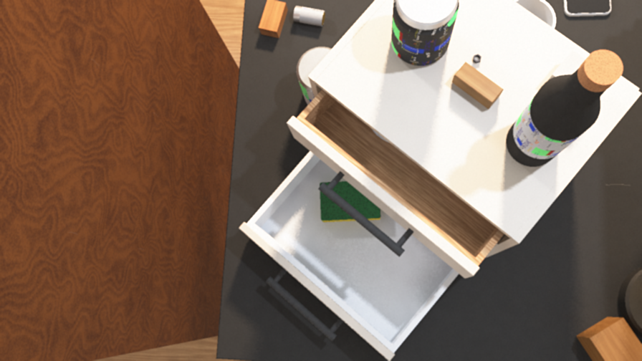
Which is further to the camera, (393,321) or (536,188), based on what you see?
(393,321)

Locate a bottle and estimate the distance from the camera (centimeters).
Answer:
(562, 110), 55.2 centimeters

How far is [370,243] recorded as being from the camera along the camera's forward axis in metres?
0.954

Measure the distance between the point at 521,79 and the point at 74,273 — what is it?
66.0 cm

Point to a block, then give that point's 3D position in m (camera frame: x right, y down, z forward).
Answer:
(477,85), at (0.182, -0.111, 0.709)

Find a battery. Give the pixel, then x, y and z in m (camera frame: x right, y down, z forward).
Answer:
(309,16), at (-0.020, -0.278, 1.028)

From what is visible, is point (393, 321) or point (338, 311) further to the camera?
point (393, 321)

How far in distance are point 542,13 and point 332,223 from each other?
466 millimetres

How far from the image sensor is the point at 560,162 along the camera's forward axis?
707mm

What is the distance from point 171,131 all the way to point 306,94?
1.369ft

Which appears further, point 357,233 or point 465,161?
point 357,233

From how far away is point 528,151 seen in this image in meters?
0.661

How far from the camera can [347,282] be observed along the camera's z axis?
0.945 meters

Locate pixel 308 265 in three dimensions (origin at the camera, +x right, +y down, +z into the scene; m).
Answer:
(-0.020, 0.133, 0.956)

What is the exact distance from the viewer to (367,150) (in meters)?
0.813

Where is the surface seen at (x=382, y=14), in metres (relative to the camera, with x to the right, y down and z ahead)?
(0.077, -0.208, 0.764)

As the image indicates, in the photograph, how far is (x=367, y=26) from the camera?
0.762m

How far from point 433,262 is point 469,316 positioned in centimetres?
9.9

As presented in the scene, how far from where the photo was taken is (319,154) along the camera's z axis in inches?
30.71

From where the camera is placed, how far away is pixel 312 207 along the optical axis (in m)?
0.974
